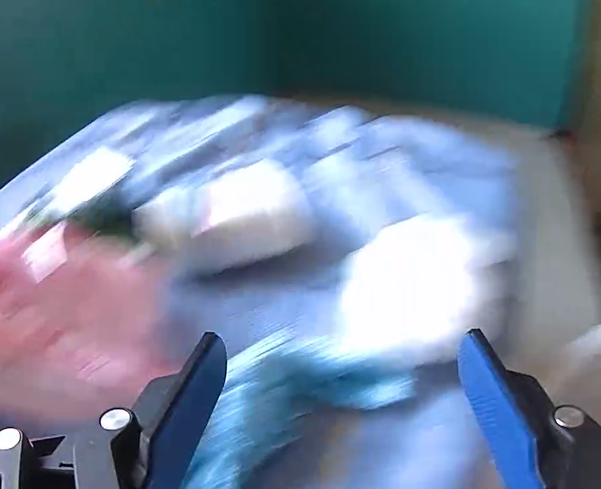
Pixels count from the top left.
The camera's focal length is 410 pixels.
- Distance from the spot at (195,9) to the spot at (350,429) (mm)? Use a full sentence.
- The estimated distance from the spot at (195,9) to the spot at (350,429) is 1249mm.
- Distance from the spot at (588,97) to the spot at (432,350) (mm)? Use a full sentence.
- The estimated distance from the spot at (588,97) to the spot at (432,350) is 1565mm.
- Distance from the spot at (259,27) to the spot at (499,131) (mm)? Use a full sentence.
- The estimated distance from the spot at (259,27) to the spot at (499,131) is 1061mm.
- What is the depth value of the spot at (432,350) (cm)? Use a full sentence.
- The spot at (432,350) has a depth from the camera of 16.9cm.
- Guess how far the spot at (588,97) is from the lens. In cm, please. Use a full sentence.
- The spot at (588,97) sits 118.3cm from the camera.
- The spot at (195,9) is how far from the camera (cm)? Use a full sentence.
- The camera is separated from the spot at (195,9) by 106.8cm.
